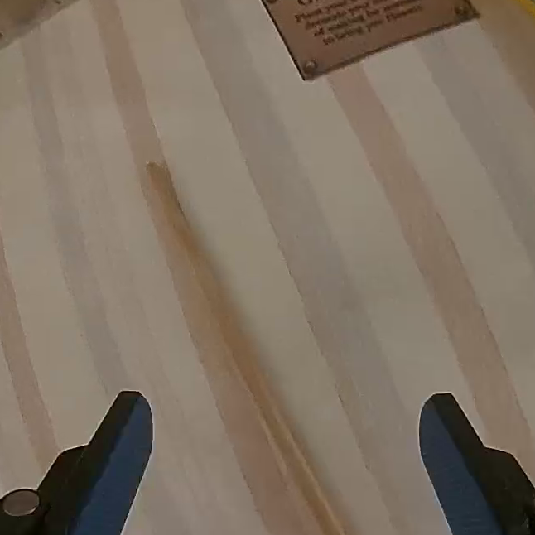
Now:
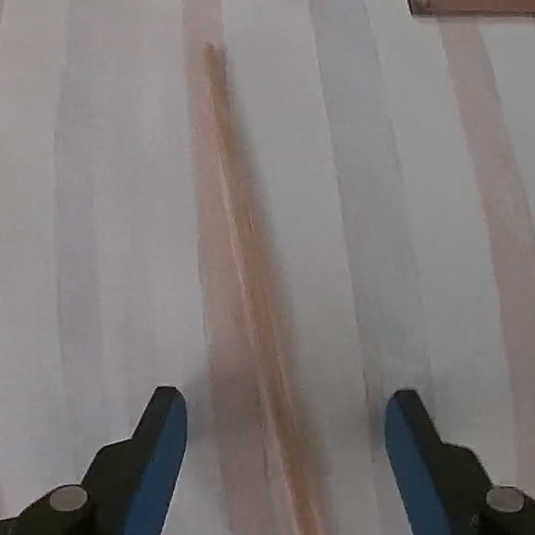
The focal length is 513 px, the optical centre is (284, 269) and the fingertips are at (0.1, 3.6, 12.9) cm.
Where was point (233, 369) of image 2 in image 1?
[237, 410]
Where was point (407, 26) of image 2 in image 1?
[302, 92]
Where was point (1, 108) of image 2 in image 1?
[16, 256]
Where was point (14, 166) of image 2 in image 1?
[40, 300]
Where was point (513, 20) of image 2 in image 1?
[393, 49]
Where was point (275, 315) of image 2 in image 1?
[259, 371]
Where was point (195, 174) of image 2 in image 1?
[172, 274]
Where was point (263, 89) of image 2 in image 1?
[203, 194]
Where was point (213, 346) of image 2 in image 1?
[219, 401]
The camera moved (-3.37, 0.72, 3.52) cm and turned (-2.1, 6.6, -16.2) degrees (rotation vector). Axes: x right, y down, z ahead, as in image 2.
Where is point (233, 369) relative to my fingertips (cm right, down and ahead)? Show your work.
Same point in image 1: (237, 410)
Lens distortion: small
Without the rotation = (237, 410) rotated by (2.1, -6.6, 16.2) degrees = (142, 366)
Shift in x = 142 - 233 = -91 px
Pixels from centre = 142 - 284 = -142 px
Depth = (focal length * move right - pixels from centre * move ahead) / shift = (513 * (-3.37) - (-142) * 3.52) / (-91) = (-1728.81 - (-499.84)) / (-91) = -1228.97 / (-91) = 13.5 cm
Right of the camera = (x - centre x) * depth / focal length = (233 - 284) * 13.5 / 513 = -1.3 cm
Down from the camera = (y - centre y) * depth / focal length = (369 - 269) * 13.5 / 513 = 2.6 cm
From the fingertips = (right, down, depth) - fingertips = (-1.3, 2.6, 13.5) - (0.1, 3.6, 12.9) = (-1.4, -1.0, 0.6) cm
Would closing now pinch that exact spot? maybe
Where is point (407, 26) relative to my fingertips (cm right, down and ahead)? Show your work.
Same point in image 1: (302, 92)
Lens distortion: too large to triangulate
Depth by eye: about 14.5 cm
Right of the camera: about 3.9 cm
Down from the camera: about -7.6 cm
From the fingertips = (right, down, depth) - fingertips = (3.9, -7.6, 14.5) - (0.1, 3.6, 12.9) = (3.8, -11.2, 1.6) cm
Would closing now pinch that exact spot? no
